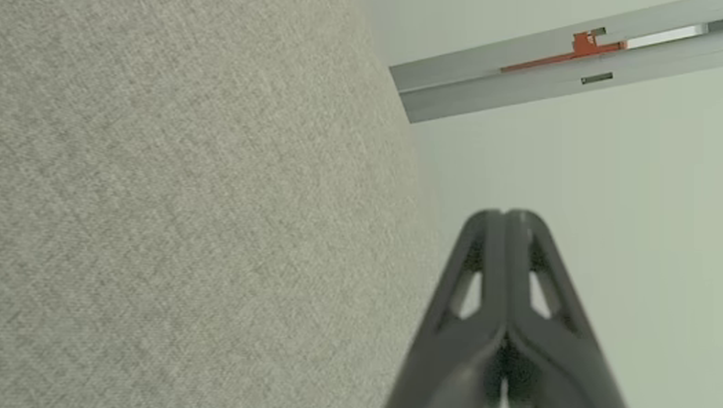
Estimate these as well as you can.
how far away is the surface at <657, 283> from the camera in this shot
84.9 centimetres
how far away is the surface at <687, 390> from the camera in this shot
93.7 centimetres
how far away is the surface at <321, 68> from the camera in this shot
33.9 centimetres
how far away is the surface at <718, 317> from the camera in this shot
85.3 centimetres
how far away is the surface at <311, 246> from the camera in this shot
29.9 centimetres
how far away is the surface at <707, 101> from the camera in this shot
70.2 centimetres
